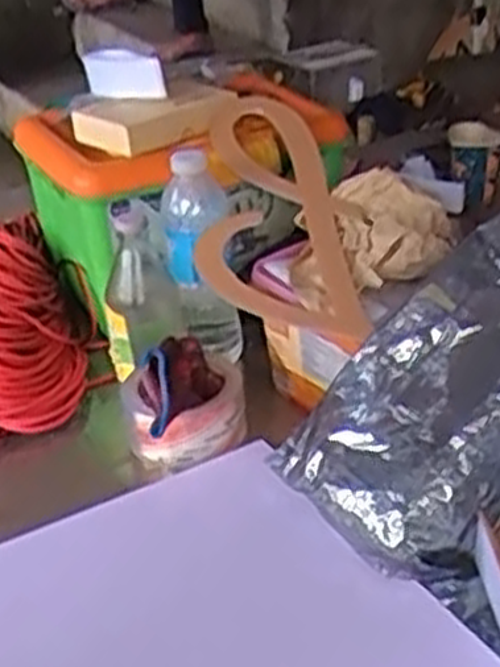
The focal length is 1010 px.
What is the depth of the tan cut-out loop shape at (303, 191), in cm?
90.6
